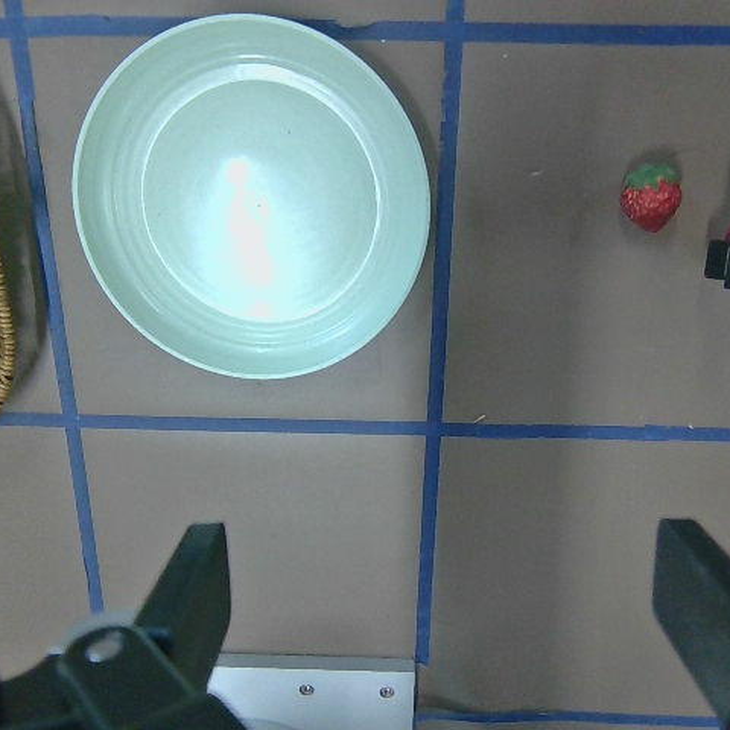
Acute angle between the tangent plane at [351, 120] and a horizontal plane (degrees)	23
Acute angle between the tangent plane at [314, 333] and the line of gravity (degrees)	60
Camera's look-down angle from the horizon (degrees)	69
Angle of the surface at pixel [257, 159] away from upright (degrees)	89
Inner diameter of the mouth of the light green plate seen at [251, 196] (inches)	7
